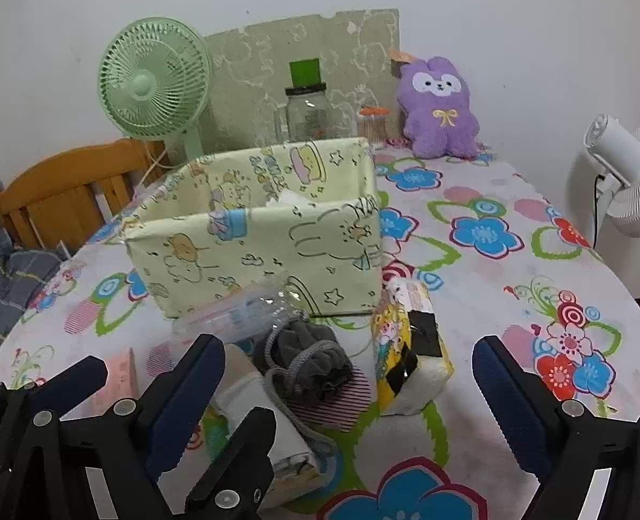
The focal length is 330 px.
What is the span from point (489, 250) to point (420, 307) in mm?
156

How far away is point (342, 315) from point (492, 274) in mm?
138

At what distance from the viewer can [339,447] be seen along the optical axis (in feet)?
0.545

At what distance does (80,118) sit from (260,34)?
54.8cm

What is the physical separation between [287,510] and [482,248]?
28.0 centimetres

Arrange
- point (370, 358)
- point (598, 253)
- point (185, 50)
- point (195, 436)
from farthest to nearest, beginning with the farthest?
point (598, 253)
point (185, 50)
point (370, 358)
point (195, 436)

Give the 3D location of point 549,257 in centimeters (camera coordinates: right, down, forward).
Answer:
(22.4, 0.0, 26.6)

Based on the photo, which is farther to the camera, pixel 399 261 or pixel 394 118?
pixel 394 118

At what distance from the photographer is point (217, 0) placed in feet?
1.647

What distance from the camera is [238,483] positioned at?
0.076 meters

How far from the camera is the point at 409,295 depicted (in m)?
0.190

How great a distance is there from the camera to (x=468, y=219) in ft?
1.125

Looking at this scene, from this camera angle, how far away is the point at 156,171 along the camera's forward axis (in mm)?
702

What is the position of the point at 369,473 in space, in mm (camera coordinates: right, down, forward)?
(24, 117, 150)

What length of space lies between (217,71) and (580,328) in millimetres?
748

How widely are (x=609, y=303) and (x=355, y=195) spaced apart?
0.908 feet

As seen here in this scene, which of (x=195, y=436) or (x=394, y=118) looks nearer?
(x=195, y=436)

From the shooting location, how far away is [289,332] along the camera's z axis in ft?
0.652

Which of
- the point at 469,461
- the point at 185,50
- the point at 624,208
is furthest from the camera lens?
the point at 624,208

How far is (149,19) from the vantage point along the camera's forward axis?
35.7 centimetres

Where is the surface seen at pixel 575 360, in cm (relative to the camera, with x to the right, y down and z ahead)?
(17.8, 7.4, 17.1)

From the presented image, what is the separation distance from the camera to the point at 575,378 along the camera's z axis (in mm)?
161
